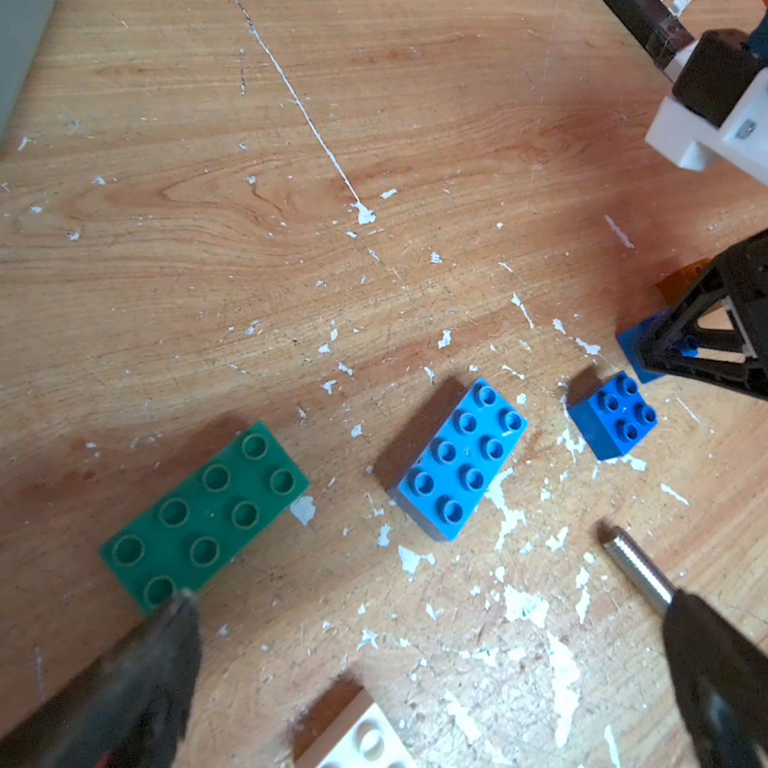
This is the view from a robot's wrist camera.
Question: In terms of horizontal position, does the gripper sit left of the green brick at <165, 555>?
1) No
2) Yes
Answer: 1

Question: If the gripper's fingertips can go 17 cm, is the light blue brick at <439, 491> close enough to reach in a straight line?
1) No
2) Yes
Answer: 2

